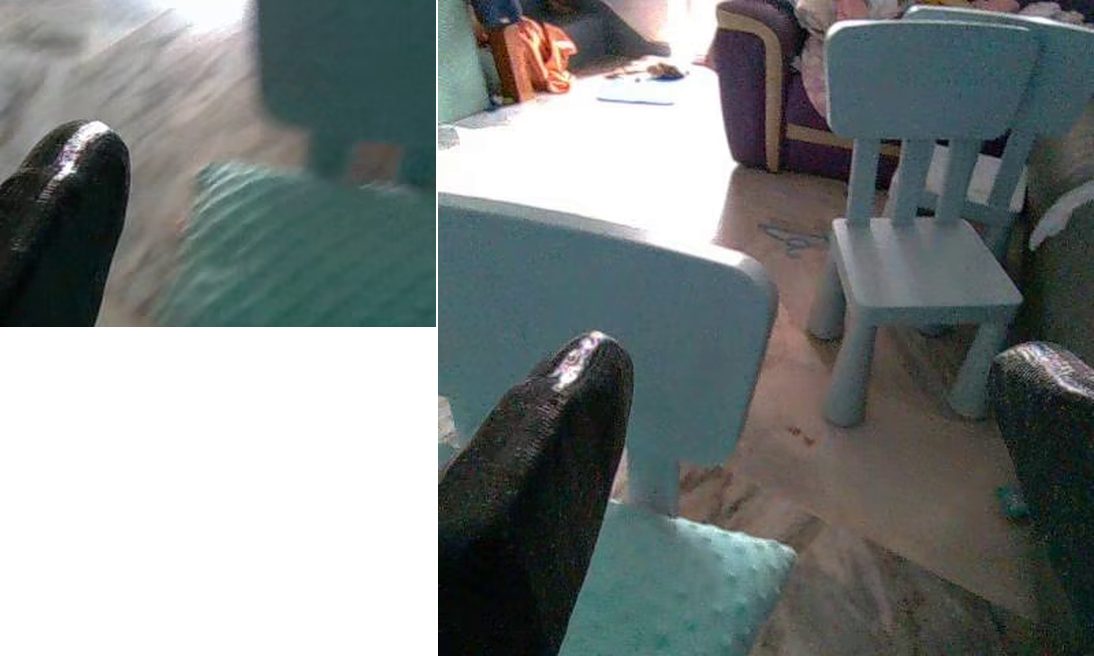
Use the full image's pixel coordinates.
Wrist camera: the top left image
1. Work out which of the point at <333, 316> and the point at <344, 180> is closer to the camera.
the point at <333, 316>
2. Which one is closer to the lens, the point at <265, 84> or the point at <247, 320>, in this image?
the point at <247, 320>
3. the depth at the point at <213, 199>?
20.0 inches
